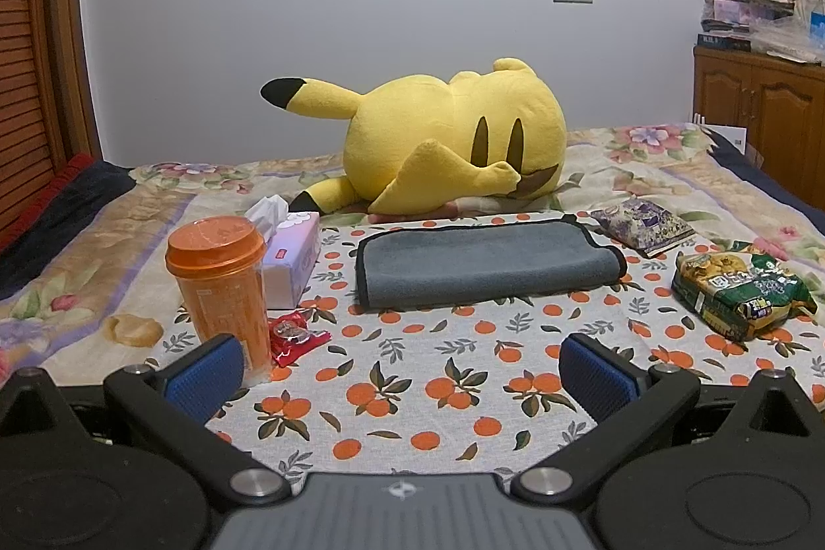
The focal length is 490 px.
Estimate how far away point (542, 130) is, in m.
0.81
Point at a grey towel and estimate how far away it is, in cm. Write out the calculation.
Position in the image: (405, 269)
Opposite edges: (357, 272), (619, 250)
Size in pixels = √((619 - 357)² + (272 - 250)²) = 263 px
Real size ≈ 31.3 cm
Depth = focal length × real size / size in pixels = 490 × 31.3 / 263 = 58.3 cm
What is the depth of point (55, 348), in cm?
44.5
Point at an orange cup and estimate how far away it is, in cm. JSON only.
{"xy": [214, 257], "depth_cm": 35.4}
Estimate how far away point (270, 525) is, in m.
0.05
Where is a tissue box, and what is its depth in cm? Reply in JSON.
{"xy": [292, 254], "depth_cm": 53.6}
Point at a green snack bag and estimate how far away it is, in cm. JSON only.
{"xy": [738, 290], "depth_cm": 42.4}
